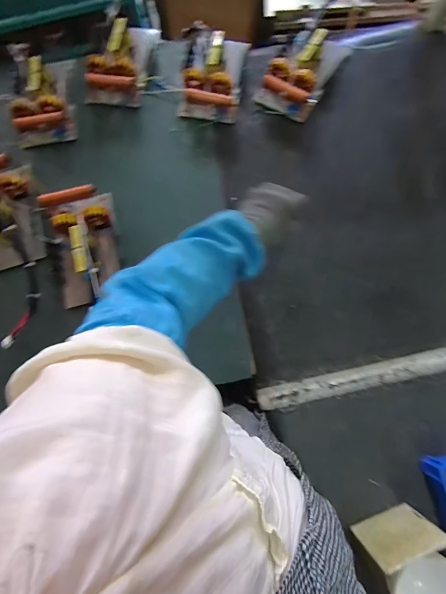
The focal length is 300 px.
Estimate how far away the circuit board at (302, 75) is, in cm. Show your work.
Edges: (326, 29), (269, 112)
Real span ≈ 22.2 cm
Apparent span = √((326 − 269)² + (112 − 29)²) = 101 px
Depth = focal length × real span / apparent span = 300 × 22.2 / 101 = 65.9 cm
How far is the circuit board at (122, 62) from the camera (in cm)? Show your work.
Edges: (125, 17), (98, 104)
Real span ≈ 20.4 cm
Apparent span = √((125 − 98)² + (104 − 17)²) = 91 px
Depth = focal length × real span / apparent span = 300 × 20.4 / 91 = 67.3 cm
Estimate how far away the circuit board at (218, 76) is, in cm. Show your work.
Edges: (221, 30), (204, 121)
Real span ≈ 20.2 cm
Apparent span = √((221 − 204)² + (121 − 30)²) = 93 px
Depth = focal length × real span / apparent span = 300 × 20.2 / 93 = 65.2 cm
